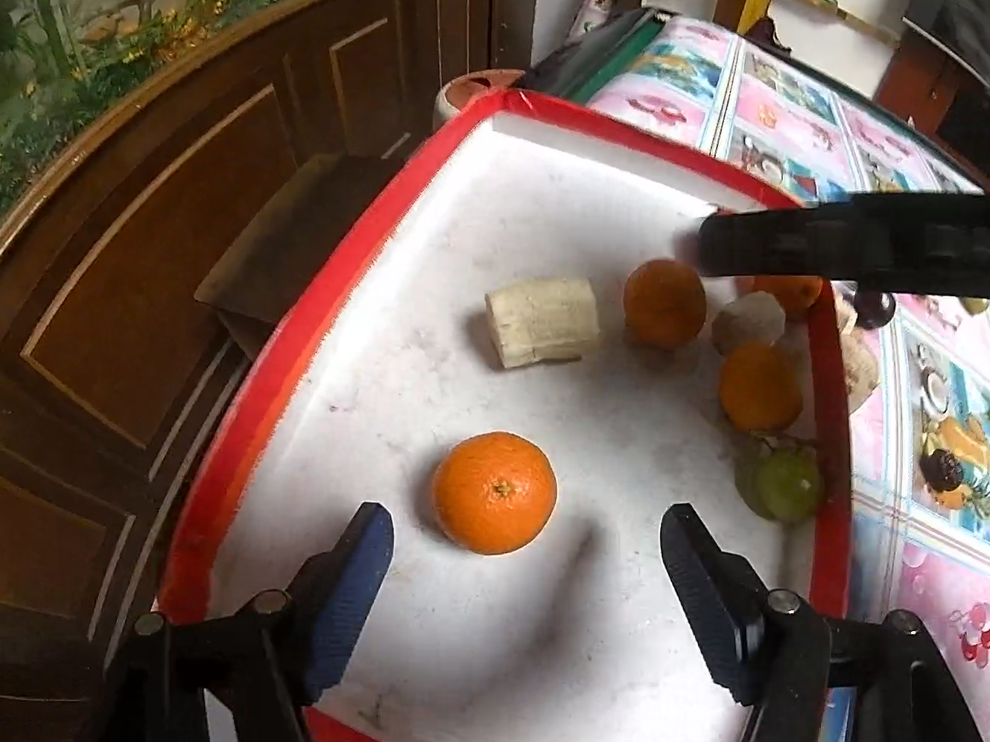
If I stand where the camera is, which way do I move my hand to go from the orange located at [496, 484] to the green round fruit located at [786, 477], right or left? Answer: Right
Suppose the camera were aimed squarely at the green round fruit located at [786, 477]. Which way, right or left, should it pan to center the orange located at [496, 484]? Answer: Left
